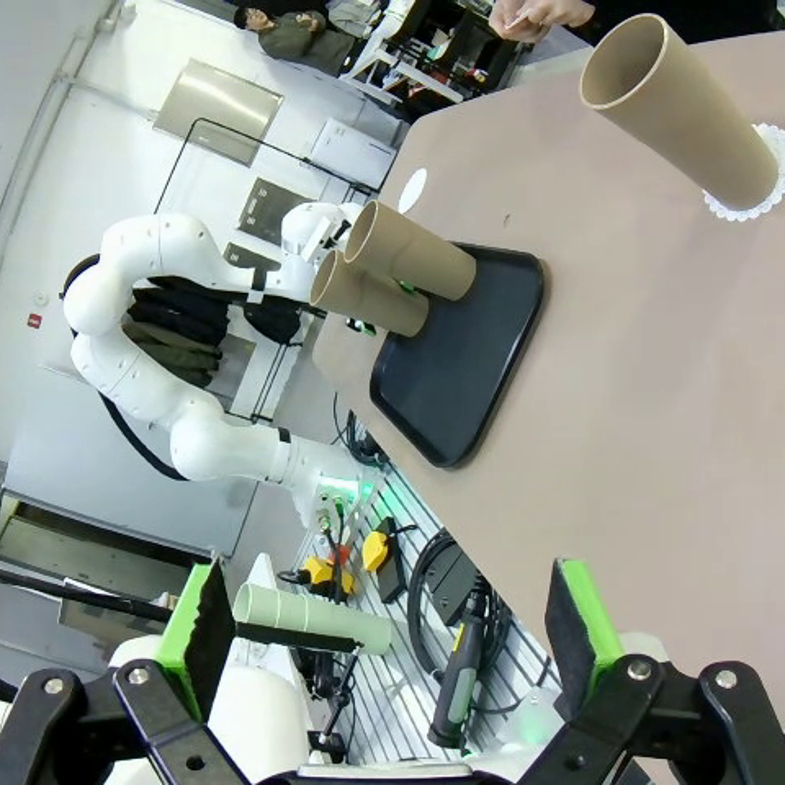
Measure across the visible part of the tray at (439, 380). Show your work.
Real span ≈ 26.8 cm
Edge pixels: (410, 439), (500, 248)
Apparent span = √((500 − 410)² + (439 − 248)²) = 211 px
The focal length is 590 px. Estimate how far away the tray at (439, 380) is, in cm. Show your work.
Distance from the camera = focal length × real span ÷ apparent span = 590 × 26.8 ÷ 211 = 74.9 cm
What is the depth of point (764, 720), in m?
0.07
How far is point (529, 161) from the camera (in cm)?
71.7
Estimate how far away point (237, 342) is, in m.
4.58
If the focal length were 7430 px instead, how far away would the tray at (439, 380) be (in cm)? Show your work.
Distance from the camera = focal length × real span ÷ apparent span = 7430 × 26.8 ÷ 211 = 943.7 cm
